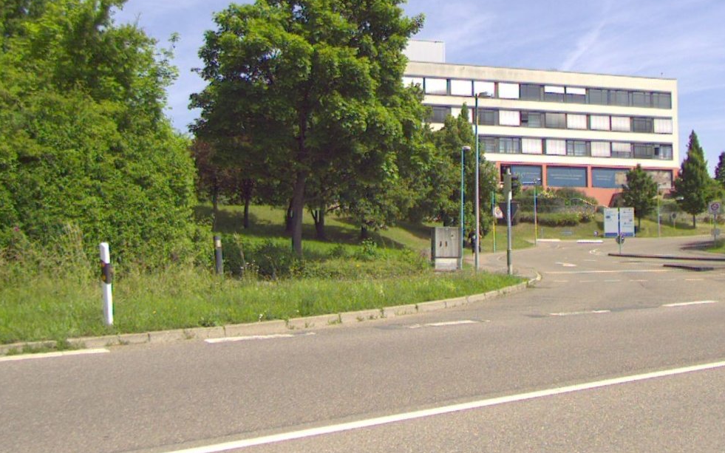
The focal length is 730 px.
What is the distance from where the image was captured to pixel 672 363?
7354mm

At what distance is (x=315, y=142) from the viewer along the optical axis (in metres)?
22.0

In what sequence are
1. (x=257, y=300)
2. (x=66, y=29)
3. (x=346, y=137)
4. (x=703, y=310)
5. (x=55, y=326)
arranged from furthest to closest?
(x=346, y=137) → (x=66, y=29) → (x=703, y=310) → (x=257, y=300) → (x=55, y=326)

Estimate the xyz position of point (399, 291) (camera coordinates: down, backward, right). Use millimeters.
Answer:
(1049, -12351, 602)

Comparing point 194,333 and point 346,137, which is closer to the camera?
point 194,333

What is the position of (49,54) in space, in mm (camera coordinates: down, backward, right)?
(-4675, -19973, -8857)

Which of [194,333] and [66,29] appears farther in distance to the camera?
[66,29]

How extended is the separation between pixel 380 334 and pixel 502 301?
4.72 meters

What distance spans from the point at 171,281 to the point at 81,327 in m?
3.11

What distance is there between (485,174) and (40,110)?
159 feet

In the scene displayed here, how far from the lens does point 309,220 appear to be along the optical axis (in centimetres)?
5325

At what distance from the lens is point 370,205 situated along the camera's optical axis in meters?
40.8

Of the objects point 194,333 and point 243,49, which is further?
point 243,49

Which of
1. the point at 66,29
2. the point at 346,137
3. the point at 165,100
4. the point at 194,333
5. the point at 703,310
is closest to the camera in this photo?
the point at 194,333

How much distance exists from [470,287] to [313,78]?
1021cm

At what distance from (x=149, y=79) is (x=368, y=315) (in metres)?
9.21

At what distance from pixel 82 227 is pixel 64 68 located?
4183mm

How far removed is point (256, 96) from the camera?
19.3 meters

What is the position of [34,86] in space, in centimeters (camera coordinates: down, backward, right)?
(-335, -1766, -821)

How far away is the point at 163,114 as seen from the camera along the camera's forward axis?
57.8 ft

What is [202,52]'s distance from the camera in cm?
2233

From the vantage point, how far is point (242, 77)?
1958cm

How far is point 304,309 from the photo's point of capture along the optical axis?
1031 centimetres
